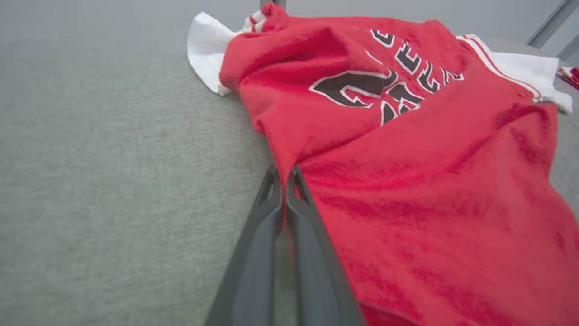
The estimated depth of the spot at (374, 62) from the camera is 6.1 inches.
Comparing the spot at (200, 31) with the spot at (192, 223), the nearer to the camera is the spot at (192, 223).
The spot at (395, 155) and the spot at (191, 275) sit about 4.7 inches from each other.
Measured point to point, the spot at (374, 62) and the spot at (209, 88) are 4.9 inches apart.
